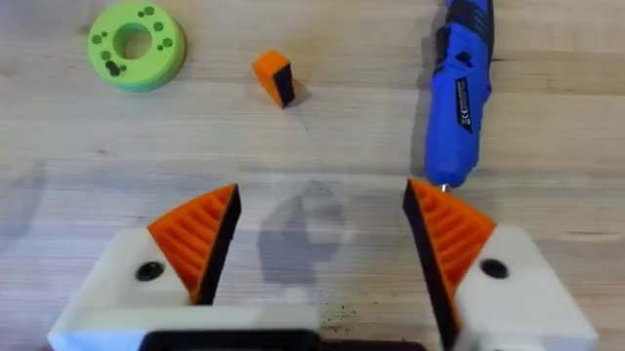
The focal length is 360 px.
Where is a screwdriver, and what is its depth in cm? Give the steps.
Location: (461, 89)
Edge pixels: (431, 90), (488, 95)
Size in the image = √((488 − 431)² + (95 − 90)²) = 57 px
Physical size ≈ 5.1 cm
Distance = focal length × physical size ÷ size in the image = 360 × 5.1 ÷ 57 = 32.2 cm
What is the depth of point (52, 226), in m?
0.345
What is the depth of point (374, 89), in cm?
36.3
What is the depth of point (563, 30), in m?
0.371
